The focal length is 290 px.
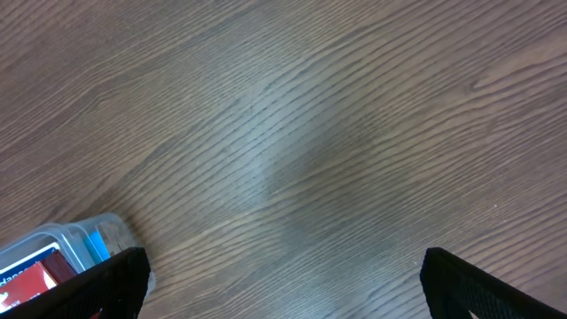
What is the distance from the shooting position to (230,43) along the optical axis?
1.120 ft

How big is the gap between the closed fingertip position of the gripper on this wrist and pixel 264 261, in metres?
0.280

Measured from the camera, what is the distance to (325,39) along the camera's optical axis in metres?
0.336

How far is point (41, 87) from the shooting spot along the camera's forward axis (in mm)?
356

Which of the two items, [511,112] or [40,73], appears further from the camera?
[40,73]

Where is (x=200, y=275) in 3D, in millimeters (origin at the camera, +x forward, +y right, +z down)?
(362, -102, 148)

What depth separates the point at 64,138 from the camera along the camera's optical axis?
35.9cm

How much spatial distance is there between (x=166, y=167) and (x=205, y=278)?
148 millimetres

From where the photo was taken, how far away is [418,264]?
1.144 feet

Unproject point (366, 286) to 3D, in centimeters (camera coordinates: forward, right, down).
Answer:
(35.3, 10.6, 15.9)

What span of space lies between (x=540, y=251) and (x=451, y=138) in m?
0.173

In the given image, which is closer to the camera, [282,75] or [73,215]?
[282,75]

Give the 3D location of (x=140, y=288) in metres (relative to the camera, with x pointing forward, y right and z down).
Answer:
(0.091, -0.045, 0.042)

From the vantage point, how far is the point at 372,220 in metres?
0.348

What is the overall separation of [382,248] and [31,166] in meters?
0.454

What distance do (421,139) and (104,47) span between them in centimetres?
39.8

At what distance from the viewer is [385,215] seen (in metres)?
0.347

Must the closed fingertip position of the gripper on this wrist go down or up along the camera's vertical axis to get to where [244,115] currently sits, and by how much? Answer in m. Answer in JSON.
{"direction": "up", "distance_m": 0.086}

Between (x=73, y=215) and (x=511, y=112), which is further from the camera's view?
(x=73, y=215)

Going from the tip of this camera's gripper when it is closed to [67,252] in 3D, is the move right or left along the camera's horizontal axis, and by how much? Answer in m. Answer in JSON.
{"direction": "left", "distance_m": 0.198}

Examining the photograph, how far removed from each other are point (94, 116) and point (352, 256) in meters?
0.363

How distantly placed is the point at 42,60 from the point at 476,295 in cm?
47.2

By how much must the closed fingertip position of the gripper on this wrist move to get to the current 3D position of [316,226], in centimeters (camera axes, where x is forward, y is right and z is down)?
(25.7, 4.4, 4.8)

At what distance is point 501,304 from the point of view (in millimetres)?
61

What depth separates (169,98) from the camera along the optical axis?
1.146ft
